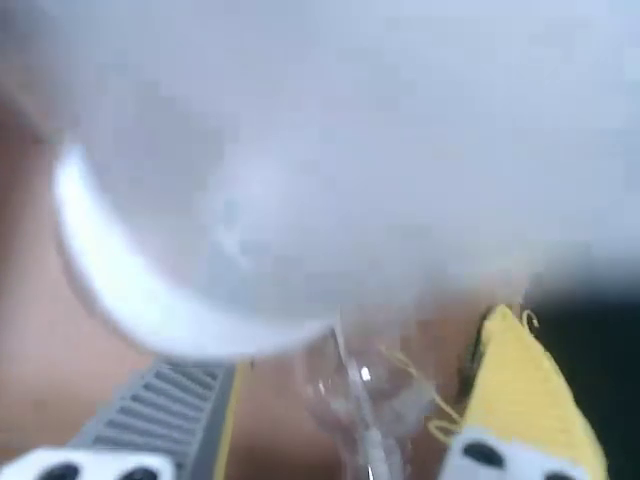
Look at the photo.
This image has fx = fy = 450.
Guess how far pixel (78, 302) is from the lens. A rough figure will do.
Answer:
approximately 15 cm
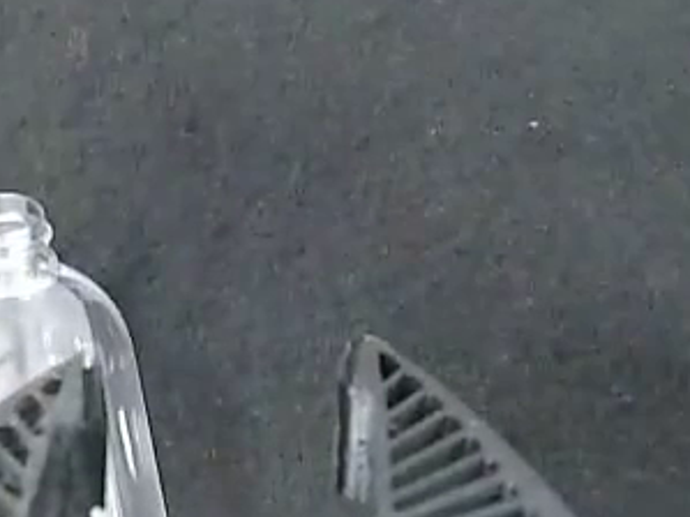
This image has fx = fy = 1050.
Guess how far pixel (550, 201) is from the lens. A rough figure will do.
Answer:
approximately 22 cm
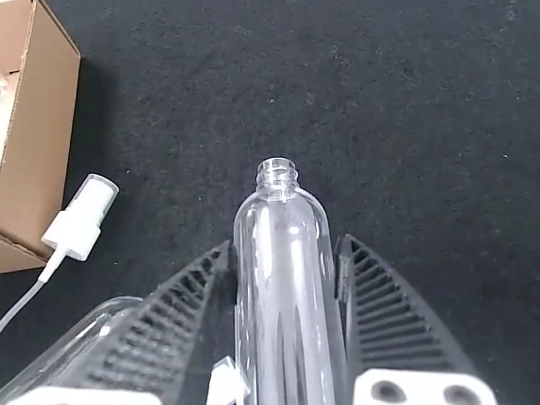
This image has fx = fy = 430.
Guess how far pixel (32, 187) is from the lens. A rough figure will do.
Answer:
approximately 22 cm
